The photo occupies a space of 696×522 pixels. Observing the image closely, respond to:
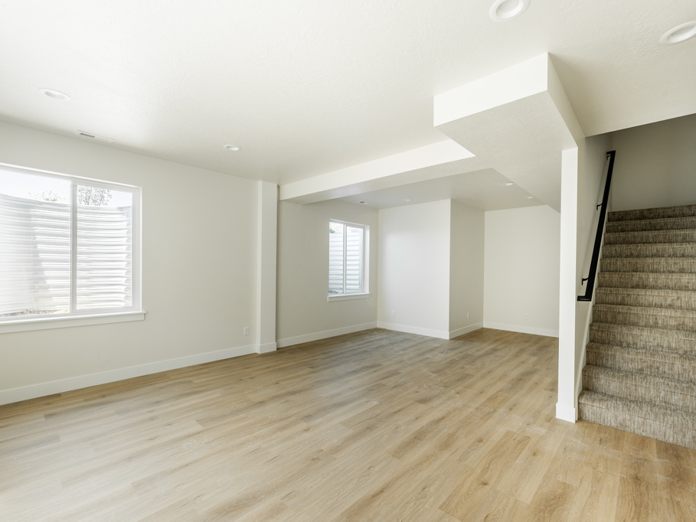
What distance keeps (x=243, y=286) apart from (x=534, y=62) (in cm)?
430

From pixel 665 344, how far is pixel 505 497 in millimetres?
2302

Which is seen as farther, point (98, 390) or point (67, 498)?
point (98, 390)

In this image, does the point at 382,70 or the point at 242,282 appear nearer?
the point at 382,70

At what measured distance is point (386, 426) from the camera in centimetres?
270

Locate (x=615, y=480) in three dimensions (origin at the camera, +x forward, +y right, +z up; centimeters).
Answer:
(198, 164, -134)

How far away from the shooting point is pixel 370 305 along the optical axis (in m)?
6.95

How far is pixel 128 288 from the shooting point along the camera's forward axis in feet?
13.0

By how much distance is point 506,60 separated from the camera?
2.00 m

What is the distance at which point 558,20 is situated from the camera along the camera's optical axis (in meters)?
1.64

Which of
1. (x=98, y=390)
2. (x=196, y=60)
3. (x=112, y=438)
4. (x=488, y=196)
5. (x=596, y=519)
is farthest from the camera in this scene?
(x=488, y=196)

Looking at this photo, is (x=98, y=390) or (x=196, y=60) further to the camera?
(x=98, y=390)

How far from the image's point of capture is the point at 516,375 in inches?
155

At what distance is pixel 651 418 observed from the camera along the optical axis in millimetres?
2461

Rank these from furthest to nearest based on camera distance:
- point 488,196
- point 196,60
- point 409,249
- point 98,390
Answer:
point 409,249, point 488,196, point 98,390, point 196,60

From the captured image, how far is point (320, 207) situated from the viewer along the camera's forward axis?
5985 mm

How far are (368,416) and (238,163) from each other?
330 centimetres

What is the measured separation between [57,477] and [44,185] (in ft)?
9.19

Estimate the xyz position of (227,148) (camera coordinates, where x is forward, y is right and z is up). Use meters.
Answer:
(3.70, -1.32, 1.24)

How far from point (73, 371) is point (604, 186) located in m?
6.70

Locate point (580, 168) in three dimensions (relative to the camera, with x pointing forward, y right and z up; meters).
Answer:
(2.85, 2.04, 0.81)

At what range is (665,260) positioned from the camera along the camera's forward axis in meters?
3.54

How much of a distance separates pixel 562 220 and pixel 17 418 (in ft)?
16.3
